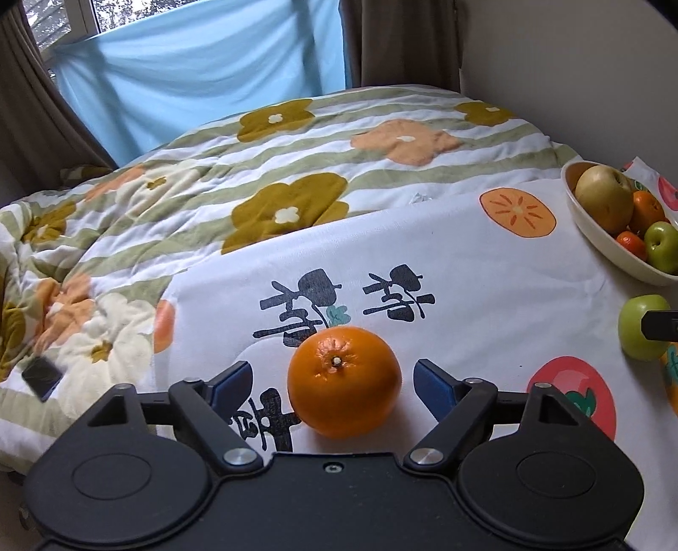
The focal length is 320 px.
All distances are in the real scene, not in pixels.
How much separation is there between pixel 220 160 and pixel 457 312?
0.863 metres

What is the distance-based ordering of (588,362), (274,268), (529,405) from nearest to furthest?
(529,405), (588,362), (274,268)

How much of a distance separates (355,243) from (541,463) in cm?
23.7

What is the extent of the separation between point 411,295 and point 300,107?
0.998 m

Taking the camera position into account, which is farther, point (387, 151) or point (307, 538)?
point (387, 151)

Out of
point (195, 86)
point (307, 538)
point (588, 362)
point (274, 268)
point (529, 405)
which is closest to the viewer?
point (307, 538)

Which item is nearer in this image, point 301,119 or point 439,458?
point 439,458

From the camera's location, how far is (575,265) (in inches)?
8.96

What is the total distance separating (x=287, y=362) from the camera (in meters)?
0.208

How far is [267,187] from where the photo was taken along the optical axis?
0.695 m

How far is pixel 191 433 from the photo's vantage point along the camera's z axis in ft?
0.240

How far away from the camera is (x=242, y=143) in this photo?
894 mm

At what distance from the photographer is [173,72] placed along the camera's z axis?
3.287ft

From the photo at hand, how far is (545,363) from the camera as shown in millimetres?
181

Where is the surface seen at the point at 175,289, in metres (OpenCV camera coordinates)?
(-0.145, -0.005, 0.266)

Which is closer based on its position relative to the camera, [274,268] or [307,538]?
[307,538]

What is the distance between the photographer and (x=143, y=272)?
0.595 metres

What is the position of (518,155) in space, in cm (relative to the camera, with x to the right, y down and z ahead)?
(49.1, -36.9, 67.9)

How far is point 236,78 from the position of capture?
1136 mm

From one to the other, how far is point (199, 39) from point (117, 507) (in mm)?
1550

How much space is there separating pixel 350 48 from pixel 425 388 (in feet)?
4.942

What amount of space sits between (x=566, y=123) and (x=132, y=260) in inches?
55.22

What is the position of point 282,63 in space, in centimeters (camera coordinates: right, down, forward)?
(-23.6, -105.8, 115.3)
